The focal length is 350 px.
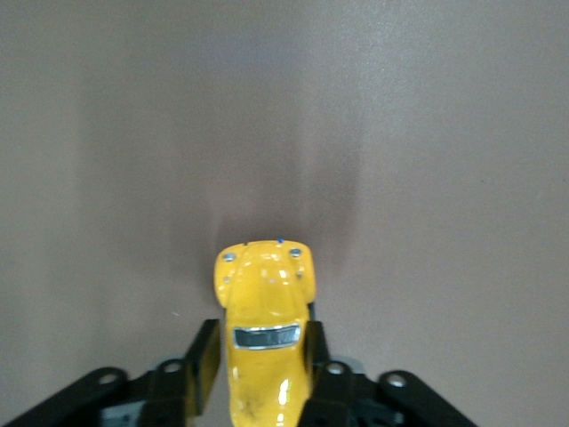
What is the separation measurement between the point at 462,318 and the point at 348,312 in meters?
0.059

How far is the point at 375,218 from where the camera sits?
171 millimetres

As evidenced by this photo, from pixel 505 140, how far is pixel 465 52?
0.152 ft

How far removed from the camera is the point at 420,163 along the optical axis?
0.168m

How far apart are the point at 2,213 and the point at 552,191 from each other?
275mm

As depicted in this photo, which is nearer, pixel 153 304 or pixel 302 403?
pixel 302 403

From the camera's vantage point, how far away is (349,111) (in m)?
0.166

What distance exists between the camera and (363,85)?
16.5 centimetres

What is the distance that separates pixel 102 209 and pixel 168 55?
8.2 cm

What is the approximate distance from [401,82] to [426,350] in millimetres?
136

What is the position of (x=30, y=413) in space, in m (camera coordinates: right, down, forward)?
(-0.070, 0.055, 0.094)

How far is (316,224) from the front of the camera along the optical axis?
17.1cm

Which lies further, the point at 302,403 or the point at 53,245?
the point at 53,245

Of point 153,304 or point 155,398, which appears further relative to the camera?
point 153,304

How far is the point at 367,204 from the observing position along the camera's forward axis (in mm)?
170

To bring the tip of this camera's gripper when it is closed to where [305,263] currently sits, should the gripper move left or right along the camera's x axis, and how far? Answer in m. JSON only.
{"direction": "right", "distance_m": 0.019}

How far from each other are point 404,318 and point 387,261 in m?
0.031

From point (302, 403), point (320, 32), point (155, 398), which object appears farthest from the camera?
point (320, 32)

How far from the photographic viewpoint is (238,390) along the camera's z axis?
140 mm

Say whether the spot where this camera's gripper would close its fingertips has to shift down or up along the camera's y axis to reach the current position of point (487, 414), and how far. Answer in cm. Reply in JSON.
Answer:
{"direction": "down", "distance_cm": 4.7}

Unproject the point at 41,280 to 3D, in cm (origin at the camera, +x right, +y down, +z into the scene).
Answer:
(-12.6, 3.4, 17.4)

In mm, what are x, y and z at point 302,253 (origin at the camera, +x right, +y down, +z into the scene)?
(7, 18, 157)

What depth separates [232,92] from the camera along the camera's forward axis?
6.49 inches

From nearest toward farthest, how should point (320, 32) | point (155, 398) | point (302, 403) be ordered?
1. point (155, 398)
2. point (302, 403)
3. point (320, 32)

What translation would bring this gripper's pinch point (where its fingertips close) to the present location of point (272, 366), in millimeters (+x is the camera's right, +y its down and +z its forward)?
(5, 2, -25)

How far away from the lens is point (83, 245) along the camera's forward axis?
6.79 inches

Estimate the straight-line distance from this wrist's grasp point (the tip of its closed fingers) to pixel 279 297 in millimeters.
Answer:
32
